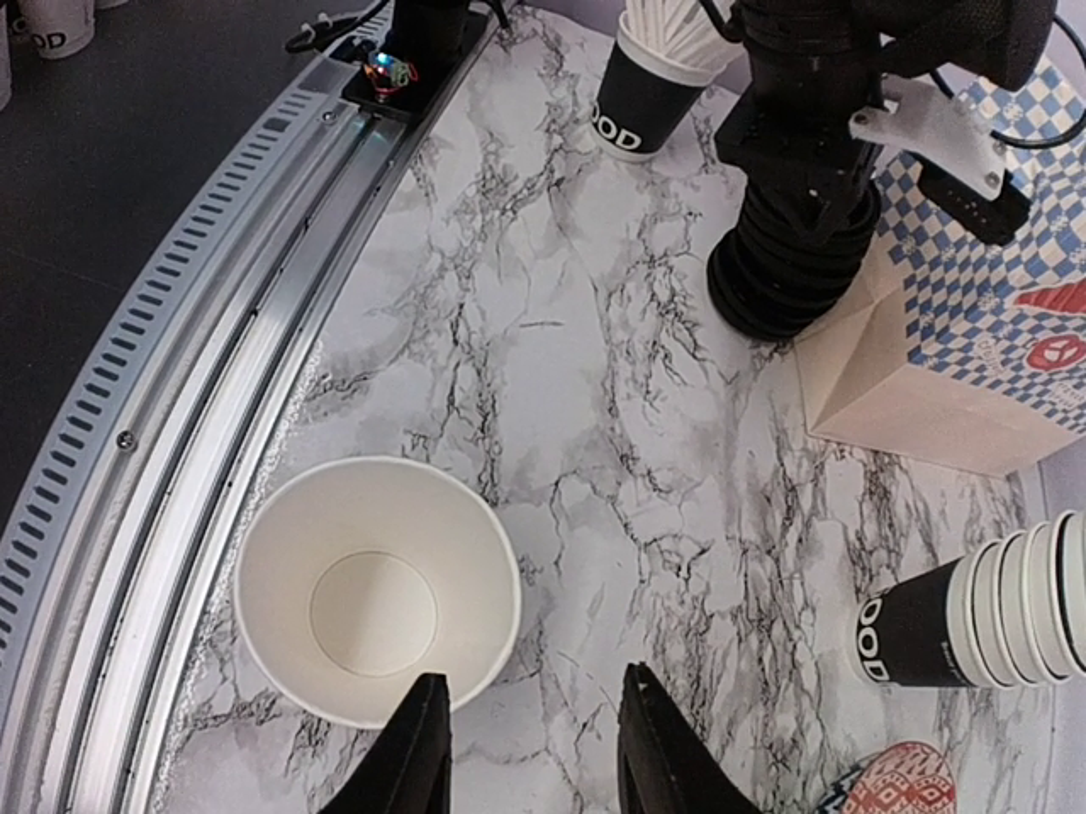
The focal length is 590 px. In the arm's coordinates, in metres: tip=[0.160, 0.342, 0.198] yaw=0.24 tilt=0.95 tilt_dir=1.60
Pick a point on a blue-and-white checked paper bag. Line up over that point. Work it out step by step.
Blue-and-white checked paper bag: pixel (947, 360)
Where the gripper would land: (420, 684)
Error right in the picture: about 0.280 m
Error up in the picture: about 0.154 m
Picture right, in the arm's axes = (cos(yaw), sin(yaw)) = (cos(0.24), sin(0.24)) = (0.971, 0.238)
Picture up, in the arm's axes = (-sin(yaw), cos(yaw)) = (-0.238, 0.971)
Move = error right * picture right + error up * picture up = 0.280 * (0.971, 0.238) + 0.154 * (-0.238, 0.971) = (0.235, 0.216) m
Target = tip + move = (0.160, 0.342) + (0.235, 0.216) = (0.395, 0.558) m
Length of the move = sqrt(0.235^2 + 0.216^2) = 0.319 m
Already lined up (within 0.02 m)? 0.319 >= 0.02, so no
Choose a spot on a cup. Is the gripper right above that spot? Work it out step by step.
Cup: pixel (647, 92)
Where the gripper would land: (420, 684)
Error right in the picture: about 0.124 m
Error up in the picture: about 0.382 m
Picture right, in the arm's axes = (cos(yaw), sin(yaw)) = (cos(0.24), sin(0.24)) = (0.971, 0.238)
Picture up, in the arm's axes = (-sin(yaw), cos(yaw)) = (-0.238, 0.971)
Move = error right * picture right + error up * picture up = 0.124 * (0.971, 0.238) + 0.382 * (-0.238, 0.971) = (0.029, 0.400) m
Target = tip + move = (0.160, 0.342) + (0.029, 0.400) = (0.189, 0.742) m
Length of the move = sqrt(0.029^2 + 0.400^2) = 0.401 m
Lined up (within 0.02 m)? 0.401 >= 0.02, so no
